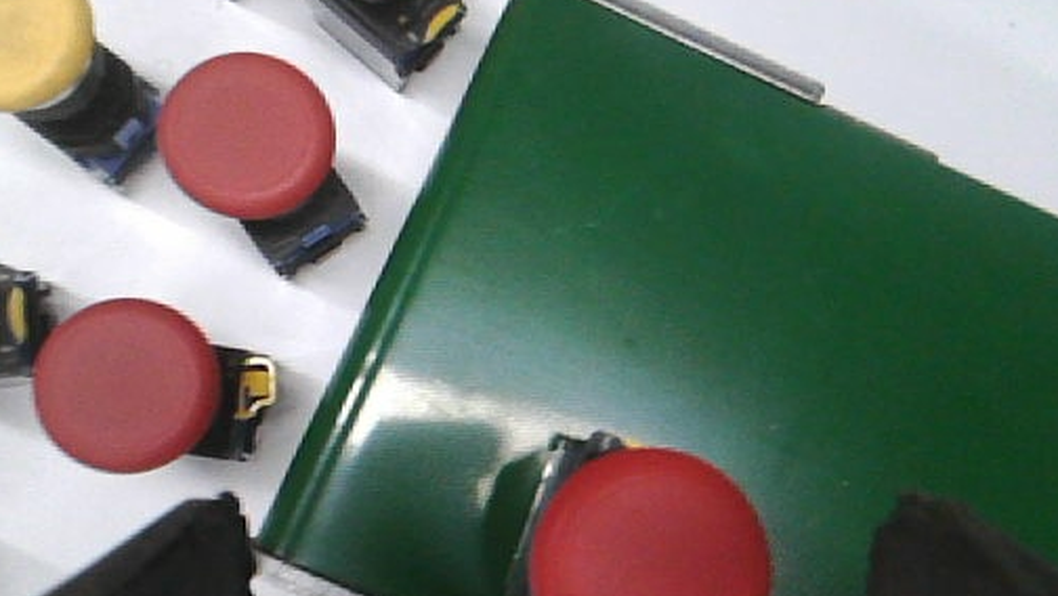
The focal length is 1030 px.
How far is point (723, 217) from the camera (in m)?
0.24
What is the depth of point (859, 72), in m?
0.33
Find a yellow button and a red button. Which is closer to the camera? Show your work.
Yellow button: pixel (3, 17), depth ≈ 22.6 cm
Red button: pixel (651, 573), depth ≈ 14.8 cm
Comparison: 14.8 < 22.6
Closer: red button
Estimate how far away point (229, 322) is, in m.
0.30
